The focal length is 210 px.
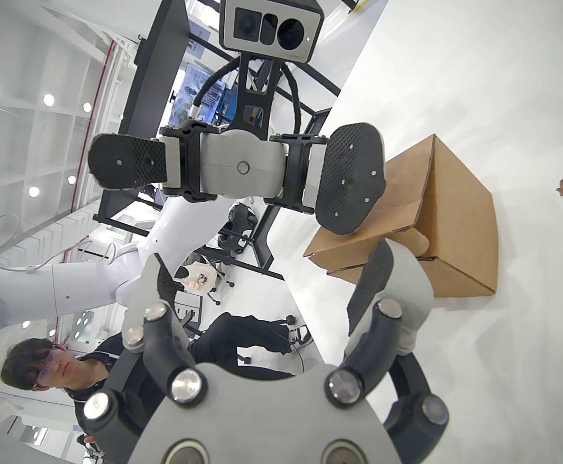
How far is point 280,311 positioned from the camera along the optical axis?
1333 millimetres

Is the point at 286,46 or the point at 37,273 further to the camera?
the point at 37,273

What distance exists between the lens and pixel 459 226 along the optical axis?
0.12 metres

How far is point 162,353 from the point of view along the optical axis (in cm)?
6.4

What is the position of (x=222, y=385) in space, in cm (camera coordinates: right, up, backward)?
(-1.4, -4.2, -6.0)

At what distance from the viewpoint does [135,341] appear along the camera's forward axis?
0.244 ft

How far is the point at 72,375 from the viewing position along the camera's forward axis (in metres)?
0.74

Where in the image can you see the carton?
(462, 219)

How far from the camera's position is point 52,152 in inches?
151.49

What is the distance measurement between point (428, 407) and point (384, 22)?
0.58m

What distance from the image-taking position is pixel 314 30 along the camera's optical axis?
13.3cm

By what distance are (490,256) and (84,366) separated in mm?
1165

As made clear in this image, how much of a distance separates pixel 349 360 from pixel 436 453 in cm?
15.5

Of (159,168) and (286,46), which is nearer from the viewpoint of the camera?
(159,168)

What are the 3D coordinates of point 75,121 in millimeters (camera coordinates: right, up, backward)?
(-4010, 2304, -4101)

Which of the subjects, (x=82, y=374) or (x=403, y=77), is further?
(x=82, y=374)

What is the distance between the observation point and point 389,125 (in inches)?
11.14

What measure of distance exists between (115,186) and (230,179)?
0.246 ft
